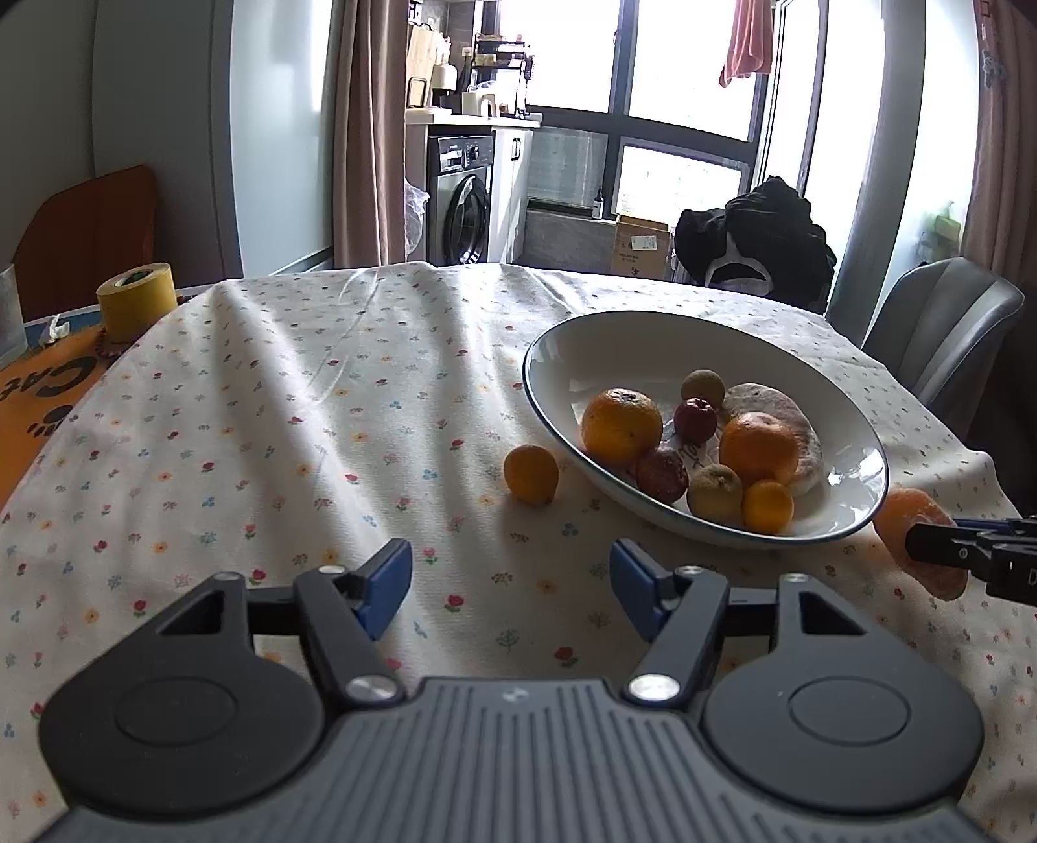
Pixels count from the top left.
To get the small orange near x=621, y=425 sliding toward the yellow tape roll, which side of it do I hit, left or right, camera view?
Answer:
right
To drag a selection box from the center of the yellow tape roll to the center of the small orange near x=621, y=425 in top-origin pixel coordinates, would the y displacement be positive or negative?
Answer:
positive
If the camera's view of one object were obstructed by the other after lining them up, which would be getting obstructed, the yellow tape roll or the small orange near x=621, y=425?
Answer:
the yellow tape roll
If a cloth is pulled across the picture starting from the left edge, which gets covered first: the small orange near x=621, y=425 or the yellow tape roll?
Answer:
the yellow tape roll
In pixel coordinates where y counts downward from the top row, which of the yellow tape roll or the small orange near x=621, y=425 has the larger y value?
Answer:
the small orange
